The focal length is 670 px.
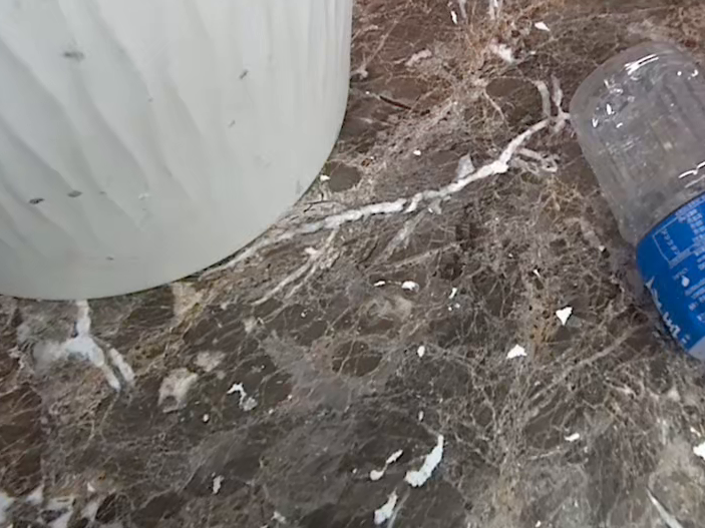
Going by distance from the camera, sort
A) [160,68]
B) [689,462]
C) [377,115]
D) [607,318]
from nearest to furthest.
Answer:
[160,68]
[689,462]
[607,318]
[377,115]

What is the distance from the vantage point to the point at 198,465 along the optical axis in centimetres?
27.4

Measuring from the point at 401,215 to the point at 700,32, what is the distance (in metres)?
0.213

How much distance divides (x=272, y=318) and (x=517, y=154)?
0.456 feet

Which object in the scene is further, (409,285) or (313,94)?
(409,285)

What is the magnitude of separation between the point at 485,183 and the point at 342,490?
0.478ft

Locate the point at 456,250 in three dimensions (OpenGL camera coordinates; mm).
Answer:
(49, 6, -308)

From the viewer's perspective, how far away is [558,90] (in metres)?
0.345

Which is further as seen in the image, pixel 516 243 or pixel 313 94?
pixel 516 243

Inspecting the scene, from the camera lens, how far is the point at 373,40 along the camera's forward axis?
36.1cm

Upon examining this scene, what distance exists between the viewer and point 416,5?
1.219 ft

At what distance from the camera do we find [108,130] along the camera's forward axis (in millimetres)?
208

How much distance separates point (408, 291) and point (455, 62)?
5.03 inches

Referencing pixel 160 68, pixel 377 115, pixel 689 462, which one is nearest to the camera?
pixel 160 68

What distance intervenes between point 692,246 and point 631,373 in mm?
63

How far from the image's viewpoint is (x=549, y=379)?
28.0cm

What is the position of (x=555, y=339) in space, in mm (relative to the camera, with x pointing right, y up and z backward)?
(90, -31, -288)

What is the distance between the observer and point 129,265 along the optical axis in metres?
0.281

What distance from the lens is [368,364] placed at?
0.287m

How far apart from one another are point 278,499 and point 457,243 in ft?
0.410

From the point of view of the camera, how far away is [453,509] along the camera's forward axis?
0.858ft

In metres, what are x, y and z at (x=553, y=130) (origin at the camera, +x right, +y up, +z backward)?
(0.104, 0.065, -0.335)
